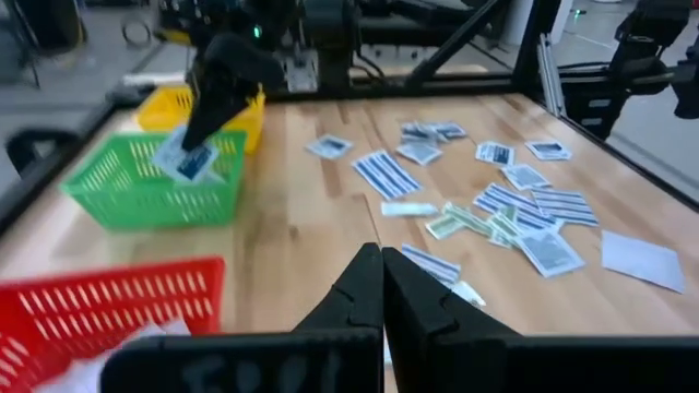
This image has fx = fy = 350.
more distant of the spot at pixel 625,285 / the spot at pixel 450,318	The spot at pixel 625,285
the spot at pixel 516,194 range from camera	41.0 cm
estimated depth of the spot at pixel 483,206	38.8 cm
